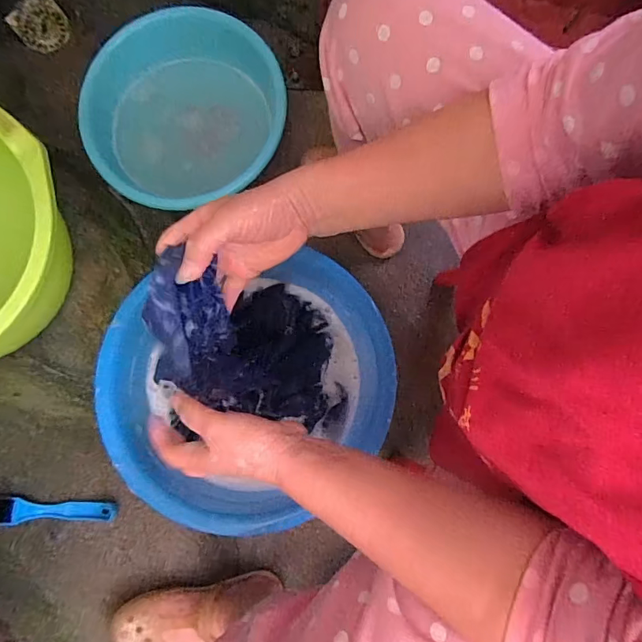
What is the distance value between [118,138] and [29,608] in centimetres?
75.5

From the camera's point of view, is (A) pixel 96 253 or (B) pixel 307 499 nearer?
(B) pixel 307 499

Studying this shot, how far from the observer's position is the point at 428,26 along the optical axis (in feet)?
1.089

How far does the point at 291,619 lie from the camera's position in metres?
0.313

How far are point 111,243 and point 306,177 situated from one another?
0.574 m

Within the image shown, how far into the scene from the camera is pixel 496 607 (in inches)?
9.86

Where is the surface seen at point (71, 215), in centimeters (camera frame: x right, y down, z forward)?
(-43.3, -18.3, 76.0)

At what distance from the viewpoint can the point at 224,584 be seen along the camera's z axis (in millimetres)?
641

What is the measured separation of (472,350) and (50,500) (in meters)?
0.660

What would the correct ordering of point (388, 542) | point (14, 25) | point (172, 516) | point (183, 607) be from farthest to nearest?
point (14, 25) → point (183, 607) → point (172, 516) → point (388, 542)

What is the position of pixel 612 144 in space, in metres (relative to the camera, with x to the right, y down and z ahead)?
(0.161, -0.097, 0.244)

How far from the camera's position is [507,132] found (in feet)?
0.964

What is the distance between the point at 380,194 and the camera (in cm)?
33.3

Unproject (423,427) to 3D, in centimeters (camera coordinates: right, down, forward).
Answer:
(18.0, 18.8, 76.0)

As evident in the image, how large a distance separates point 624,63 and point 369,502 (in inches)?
11.58

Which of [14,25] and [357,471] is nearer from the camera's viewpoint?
[357,471]

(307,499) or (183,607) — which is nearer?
(307,499)

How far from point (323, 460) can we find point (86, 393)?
563 mm

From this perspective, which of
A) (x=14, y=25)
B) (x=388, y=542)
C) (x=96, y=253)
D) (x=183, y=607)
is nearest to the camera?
(x=388, y=542)

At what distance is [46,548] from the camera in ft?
2.093

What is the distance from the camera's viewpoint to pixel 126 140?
2.564ft

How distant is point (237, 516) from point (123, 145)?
656 millimetres

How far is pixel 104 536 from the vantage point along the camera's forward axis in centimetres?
65.4
